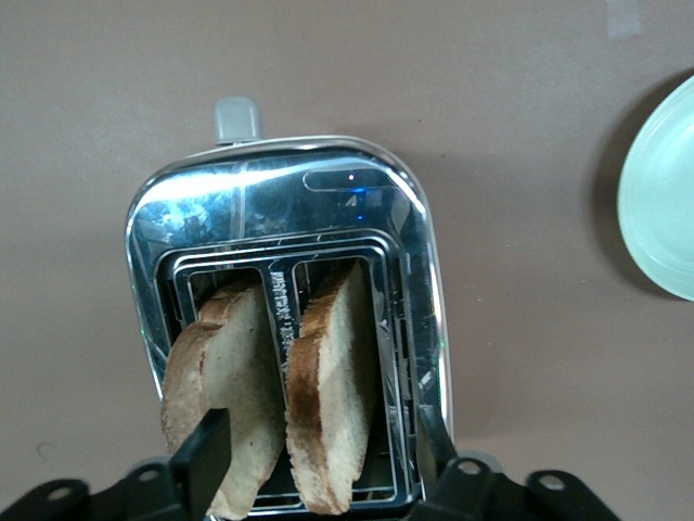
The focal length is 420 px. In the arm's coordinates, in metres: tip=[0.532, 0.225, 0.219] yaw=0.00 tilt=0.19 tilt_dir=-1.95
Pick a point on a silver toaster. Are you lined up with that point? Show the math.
Silver toaster: at (272, 185)
Where the gripper would land: (327, 406)
Offset right in the image ≈ -0.026 m
Offset up in the image ≈ 0.089 m
Image right, in the arm's axes = (cos(yaw), sin(yaw)) = (cos(0.00), sin(0.00)) = (1.000, 0.000)
Image up, in the arm's axes = (-sin(yaw), cos(yaw)) = (0.000, 1.000)
Move = offset right · image right + offset up · image up = -0.026 · (1.000, 0.000) + 0.089 · (0.000, 1.000) = (-0.026, 0.089) m
Goal = tip + move = (0.532, 0.225) + (-0.026, 0.089) = (0.506, 0.314) m
Distance to move = √((-0.026)² + 0.089²) = 0.093 m
Lined up (within 0.02 m)? 0.093 ≥ 0.02, so no
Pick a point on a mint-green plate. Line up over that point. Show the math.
Mint-green plate: at (662, 207)
Where the gripper would land: (327, 406)
Offset right in the image ≈ 0.256 m
Offset up in the image ≈ 0.054 m
Image right, in the arm's axes = (cos(yaw), sin(yaw)) = (cos(0.00), sin(0.00)) = (1.000, 0.000)
Image up, in the arm's axes = (-sin(yaw), cos(yaw)) = (0.000, 1.000)
Move = offset right · image right + offset up · image up = 0.256 · (1.000, 0.000) + 0.054 · (0.000, 1.000) = (0.256, 0.054) m
Goal = tip + move = (0.532, 0.225) + (0.256, 0.054) = (0.788, 0.279) m
Distance to move = √(0.256² + 0.054²) = 0.262 m
Lined up before the move (within 0.02 m)? 0.262 ≥ 0.02, so no
